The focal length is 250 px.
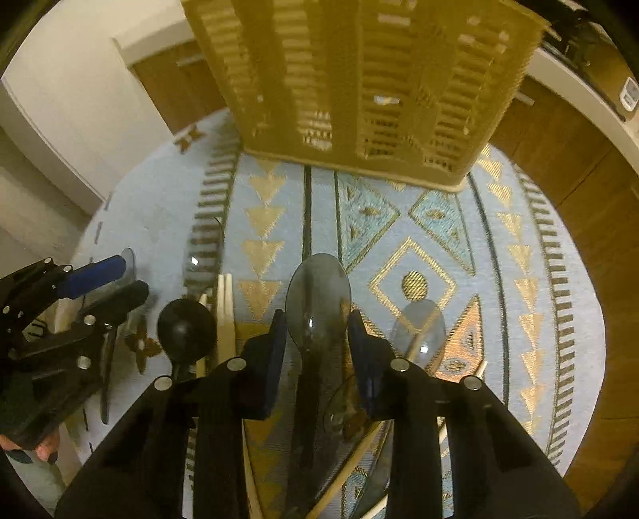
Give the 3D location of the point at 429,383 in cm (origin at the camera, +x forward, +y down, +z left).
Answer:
(7.1, 4.2, -3.8)

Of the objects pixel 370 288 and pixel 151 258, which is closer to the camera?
pixel 370 288

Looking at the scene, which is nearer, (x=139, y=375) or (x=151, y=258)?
(x=139, y=375)

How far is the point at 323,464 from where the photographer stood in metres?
0.110

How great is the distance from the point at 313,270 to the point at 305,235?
3.0 cm

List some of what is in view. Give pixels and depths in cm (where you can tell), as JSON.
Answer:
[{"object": "clear grey spoon", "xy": [419, 331]}, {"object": "round table", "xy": [575, 319]}, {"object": "black spoon", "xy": [185, 327], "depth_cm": 12.4}, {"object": "tan slatted utensil basket", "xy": [359, 80], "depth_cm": 11.7}]

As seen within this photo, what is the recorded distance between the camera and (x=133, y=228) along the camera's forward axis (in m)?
0.182

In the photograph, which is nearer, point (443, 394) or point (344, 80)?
point (443, 394)

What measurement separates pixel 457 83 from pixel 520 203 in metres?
0.123

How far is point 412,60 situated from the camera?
9.3 centimetres

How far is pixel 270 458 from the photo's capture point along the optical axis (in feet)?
0.359

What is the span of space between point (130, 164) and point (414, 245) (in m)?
0.607

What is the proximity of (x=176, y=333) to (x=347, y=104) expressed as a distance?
0.581ft

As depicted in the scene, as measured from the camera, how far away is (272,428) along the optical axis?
118mm

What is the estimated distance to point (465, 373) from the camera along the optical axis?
0.394 ft

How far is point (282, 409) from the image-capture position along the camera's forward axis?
12.4 cm

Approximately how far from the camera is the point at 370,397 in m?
0.075

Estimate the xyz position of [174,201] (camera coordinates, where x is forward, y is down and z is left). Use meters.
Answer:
(0.186, -0.053, 0.128)
